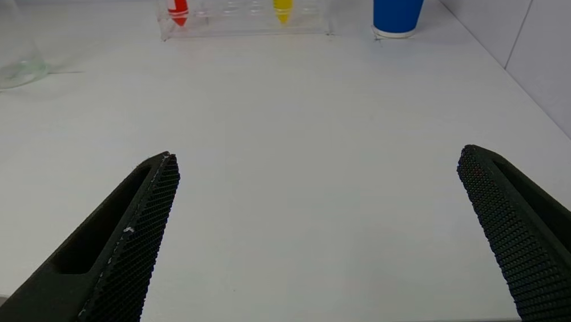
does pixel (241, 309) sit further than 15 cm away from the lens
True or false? True.
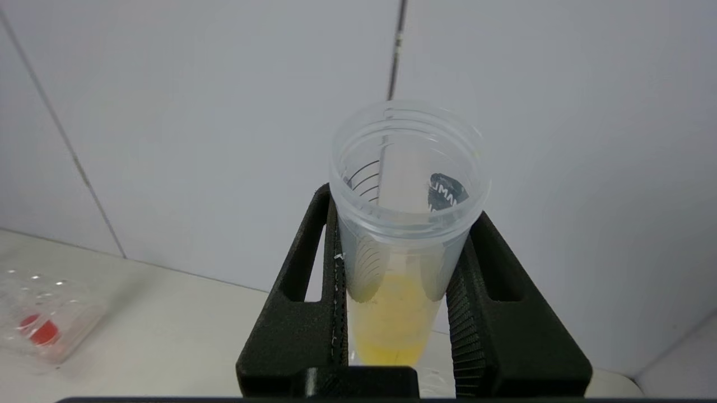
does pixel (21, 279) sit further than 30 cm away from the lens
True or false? True.
